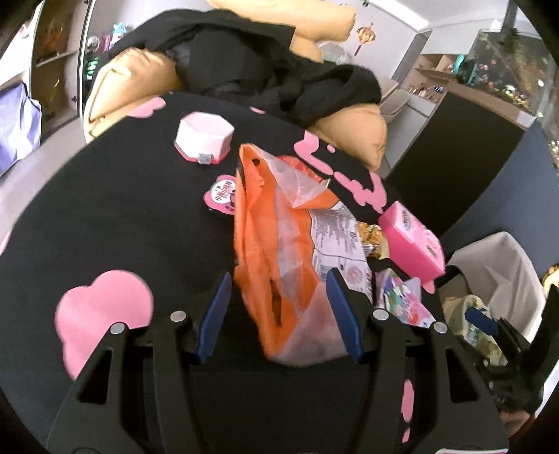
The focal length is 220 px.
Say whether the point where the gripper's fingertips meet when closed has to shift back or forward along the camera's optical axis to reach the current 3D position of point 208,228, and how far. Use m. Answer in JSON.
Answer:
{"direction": "forward", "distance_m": 0.045}

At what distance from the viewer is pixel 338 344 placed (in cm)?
11.7

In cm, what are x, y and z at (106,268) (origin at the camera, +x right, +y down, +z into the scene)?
(-12.1, 3.2, 11.3)

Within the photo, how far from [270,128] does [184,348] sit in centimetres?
34.7

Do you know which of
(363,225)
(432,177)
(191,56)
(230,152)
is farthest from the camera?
(432,177)

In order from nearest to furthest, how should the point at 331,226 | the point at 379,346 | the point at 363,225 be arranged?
the point at 379,346 → the point at 331,226 → the point at 363,225

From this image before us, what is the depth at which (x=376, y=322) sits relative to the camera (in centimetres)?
6.9

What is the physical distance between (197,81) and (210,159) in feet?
1.00

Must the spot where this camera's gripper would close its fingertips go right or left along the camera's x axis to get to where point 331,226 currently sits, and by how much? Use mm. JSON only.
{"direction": "right", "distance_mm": 47}

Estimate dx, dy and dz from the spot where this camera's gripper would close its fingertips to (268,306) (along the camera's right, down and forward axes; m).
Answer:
(-0.005, 0.009, -0.023)

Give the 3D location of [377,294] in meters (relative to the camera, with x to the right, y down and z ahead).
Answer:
(0.097, 0.069, 0.184)

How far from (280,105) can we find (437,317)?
47.9 cm

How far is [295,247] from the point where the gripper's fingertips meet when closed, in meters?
0.03

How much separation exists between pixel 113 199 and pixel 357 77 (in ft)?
1.59

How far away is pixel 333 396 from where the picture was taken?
0.12 m

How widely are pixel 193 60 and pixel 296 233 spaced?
17.48 inches

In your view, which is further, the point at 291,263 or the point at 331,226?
the point at 331,226

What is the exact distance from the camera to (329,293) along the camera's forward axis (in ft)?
0.35

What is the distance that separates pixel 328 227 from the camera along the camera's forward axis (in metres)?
0.18

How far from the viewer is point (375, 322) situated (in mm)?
69

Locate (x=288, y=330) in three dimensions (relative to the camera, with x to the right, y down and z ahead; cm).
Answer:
(0.6, 5.8, 10.6)

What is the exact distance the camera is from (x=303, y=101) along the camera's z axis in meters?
0.46

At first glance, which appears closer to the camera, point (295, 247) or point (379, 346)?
point (379, 346)

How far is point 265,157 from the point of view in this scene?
15.3cm

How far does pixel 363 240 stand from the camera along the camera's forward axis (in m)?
0.21

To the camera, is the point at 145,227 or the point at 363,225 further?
the point at 363,225

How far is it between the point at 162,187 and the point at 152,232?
0.05 m
